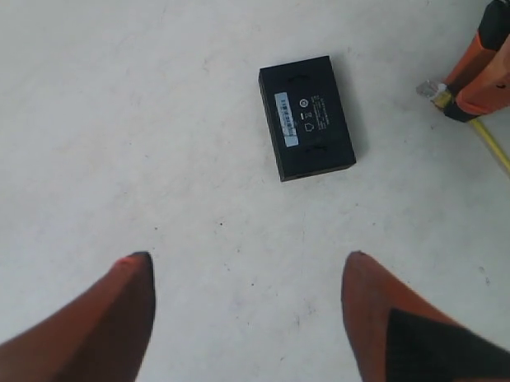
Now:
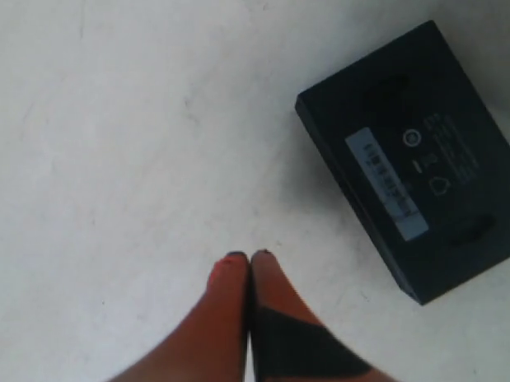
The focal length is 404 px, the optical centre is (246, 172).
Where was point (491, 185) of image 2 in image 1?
[331, 134]
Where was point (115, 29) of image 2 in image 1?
[181, 15]
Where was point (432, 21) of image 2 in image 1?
[328, 56]
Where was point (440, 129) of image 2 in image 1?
[317, 103]
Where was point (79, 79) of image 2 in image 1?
[155, 33]
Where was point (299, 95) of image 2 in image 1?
[260, 69]
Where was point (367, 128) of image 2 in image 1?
[285, 93]
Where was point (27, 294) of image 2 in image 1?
[91, 129]
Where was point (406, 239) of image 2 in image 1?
[287, 145]
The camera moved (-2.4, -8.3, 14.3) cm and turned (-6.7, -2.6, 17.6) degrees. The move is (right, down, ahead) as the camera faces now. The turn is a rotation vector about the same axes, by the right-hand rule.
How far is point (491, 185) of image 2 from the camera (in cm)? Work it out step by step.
In image 1: (331, 134)
Lens distortion: small
Without the rotation = (331, 134) rotated by (6.7, 2.6, -17.6) degrees = (329, 58)
Disparity in x = 329 − 491 = -162 px
Pixels from centre = 329 − 246 = 83 px
Depth = (focal length × move right − pixels from centre × move ahead) / disparity = (404 × (-2.4) − 83 × 14.3) / (-162) = (-969.6 − 1186.9) / (-162) = -2156.5 / (-162) = 13.3 cm
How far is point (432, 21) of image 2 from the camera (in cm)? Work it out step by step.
In image 1: (328, 56)
Lens distortion: small
Without the rotation = (328, 56) rotated by (6.7, 2.6, -17.6) degrees = (303, -21)
Disparity in x = 303 − 432 = -129 px
Pixels from centre = 303 − 246 = 57 px
Depth = (focal length × move right − pixels from centre × move ahead) / disparity = (404 × (-2.4) − 57 × 14.3) / (-129) = (-969.6 − 815.1) / (-129) = -1784.7 / (-129) = 13.8 cm
